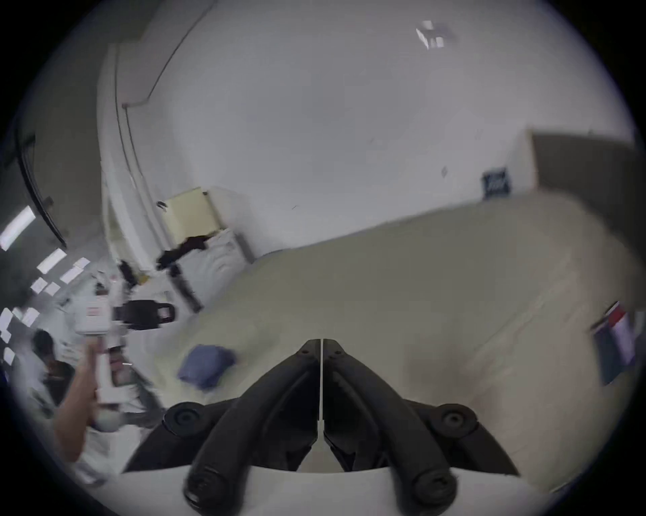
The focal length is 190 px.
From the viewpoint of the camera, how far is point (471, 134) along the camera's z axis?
468mm
